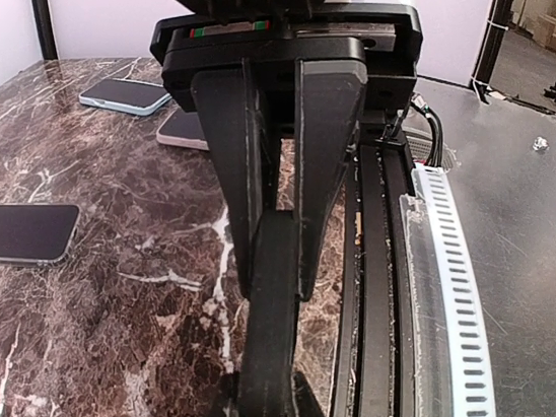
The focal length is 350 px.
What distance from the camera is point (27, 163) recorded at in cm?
35.7

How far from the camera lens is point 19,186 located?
32.6 cm

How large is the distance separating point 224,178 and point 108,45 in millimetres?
791

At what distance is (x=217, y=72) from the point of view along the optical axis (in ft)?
0.371

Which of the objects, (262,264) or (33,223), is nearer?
(262,264)

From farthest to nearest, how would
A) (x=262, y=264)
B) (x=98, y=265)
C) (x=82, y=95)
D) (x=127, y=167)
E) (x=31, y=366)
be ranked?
(x=82, y=95) → (x=127, y=167) → (x=98, y=265) → (x=31, y=366) → (x=262, y=264)

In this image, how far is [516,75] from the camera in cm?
345.6

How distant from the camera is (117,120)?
1.436 ft

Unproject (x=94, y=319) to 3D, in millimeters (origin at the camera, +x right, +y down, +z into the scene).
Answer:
(-137, 85, 229)

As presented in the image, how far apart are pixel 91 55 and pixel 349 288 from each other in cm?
81.0

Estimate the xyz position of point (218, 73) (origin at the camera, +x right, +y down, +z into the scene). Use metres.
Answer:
(-0.020, -0.047, 0.113)

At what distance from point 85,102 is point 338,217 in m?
0.418

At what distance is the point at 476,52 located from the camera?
1.905 feet

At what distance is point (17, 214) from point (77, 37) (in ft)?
2.068

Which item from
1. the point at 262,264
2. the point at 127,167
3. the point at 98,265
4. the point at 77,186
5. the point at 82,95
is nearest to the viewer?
the point at 262,264

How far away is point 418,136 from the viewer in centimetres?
45.5

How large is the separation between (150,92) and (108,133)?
0.103 meters

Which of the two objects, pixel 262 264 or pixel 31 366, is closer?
pixel 262 264

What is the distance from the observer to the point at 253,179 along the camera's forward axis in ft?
0.374

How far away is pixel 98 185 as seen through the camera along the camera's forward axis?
1.109 feet

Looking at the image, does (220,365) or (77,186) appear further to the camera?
(77,186)

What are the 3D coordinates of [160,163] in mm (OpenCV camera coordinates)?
(-130, -50, 371)

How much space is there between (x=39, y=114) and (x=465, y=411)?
64.5 cm
